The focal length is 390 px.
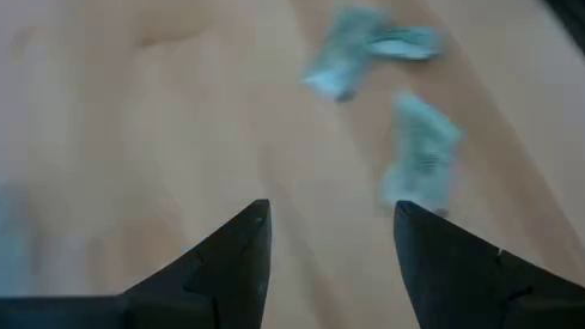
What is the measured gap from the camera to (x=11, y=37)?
8.31 inches

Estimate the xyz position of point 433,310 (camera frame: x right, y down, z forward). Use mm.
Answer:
(30, 31, 83)

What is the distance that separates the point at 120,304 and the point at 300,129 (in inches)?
6.34

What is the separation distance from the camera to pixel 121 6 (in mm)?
218

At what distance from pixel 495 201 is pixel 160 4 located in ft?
0.679

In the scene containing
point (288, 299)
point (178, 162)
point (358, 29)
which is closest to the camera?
point (288, 299)

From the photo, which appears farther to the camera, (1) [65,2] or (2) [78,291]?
(1) [65,2]

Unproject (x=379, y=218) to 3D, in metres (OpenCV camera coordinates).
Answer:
(0.040, 0.024, 0.178)

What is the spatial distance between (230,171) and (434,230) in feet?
0.387

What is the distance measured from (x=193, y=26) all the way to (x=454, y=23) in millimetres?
147

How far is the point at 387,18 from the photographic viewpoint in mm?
216

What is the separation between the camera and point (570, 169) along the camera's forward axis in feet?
0.609

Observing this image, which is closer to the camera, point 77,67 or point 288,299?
point 288,299

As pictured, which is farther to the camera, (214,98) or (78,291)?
(214,98)

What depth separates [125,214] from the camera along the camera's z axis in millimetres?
178

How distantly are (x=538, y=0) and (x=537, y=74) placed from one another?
5.3 cm

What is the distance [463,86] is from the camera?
201 millimetres

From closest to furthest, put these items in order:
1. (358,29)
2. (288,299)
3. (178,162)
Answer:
1. (288,299)
2. (178,162)
3. (358,29)

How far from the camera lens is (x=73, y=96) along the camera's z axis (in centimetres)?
19.9

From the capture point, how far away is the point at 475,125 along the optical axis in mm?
193

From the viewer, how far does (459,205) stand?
18.0 centimetres

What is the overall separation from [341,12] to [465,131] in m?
0.094

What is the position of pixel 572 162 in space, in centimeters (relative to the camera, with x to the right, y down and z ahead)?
(13.8, -0.1, 18.7)
